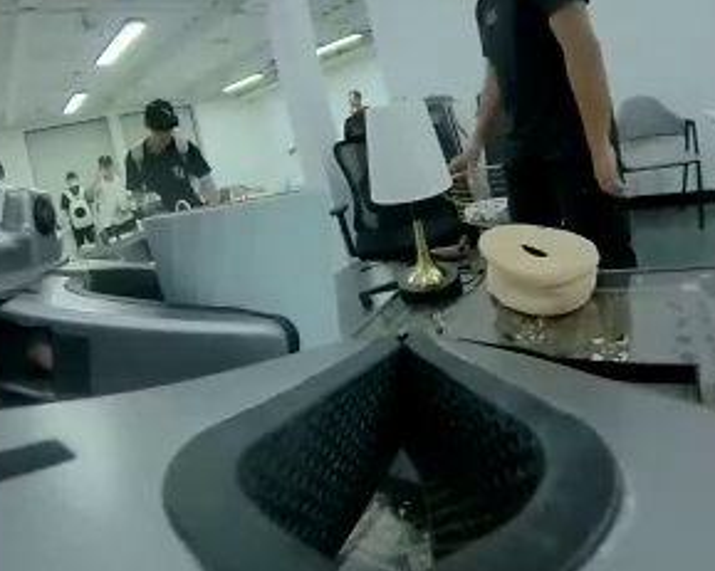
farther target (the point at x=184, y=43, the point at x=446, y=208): The point at x=184, y=43
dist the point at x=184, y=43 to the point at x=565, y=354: 4.63 m
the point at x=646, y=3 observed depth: 1.43 m
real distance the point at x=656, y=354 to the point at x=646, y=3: 2.43 m
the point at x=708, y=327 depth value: 0.41 m
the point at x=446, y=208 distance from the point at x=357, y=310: 0.74 m
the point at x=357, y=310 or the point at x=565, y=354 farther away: The point at x=357, y=310
